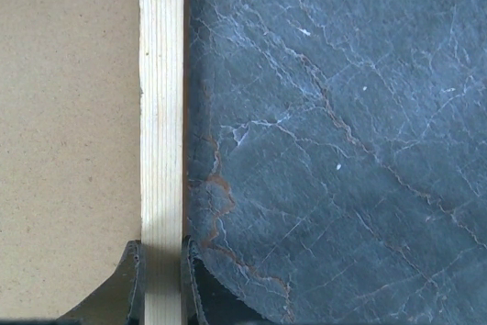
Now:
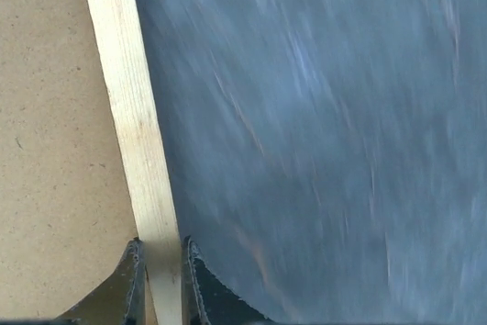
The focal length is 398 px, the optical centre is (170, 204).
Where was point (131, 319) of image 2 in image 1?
on the gripper
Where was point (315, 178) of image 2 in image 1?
out of view
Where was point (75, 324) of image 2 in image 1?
on the gripper
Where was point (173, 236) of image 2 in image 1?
moved
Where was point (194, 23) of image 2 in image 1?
out of view
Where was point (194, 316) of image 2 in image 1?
on the gripper
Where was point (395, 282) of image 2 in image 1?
out of view
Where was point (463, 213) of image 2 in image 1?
out of view
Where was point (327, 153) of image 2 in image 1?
out of view
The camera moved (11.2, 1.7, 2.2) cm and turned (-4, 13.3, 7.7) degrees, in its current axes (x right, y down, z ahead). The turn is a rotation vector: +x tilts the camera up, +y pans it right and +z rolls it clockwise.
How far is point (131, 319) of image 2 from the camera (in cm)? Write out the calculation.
In image 1: it moves with the camera, so can't triangulate
Depth ≈ 7.9 cm
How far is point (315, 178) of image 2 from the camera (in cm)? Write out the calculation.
In image 1: out of view, so can't triangulate
Depth ≈ 16.7 cm
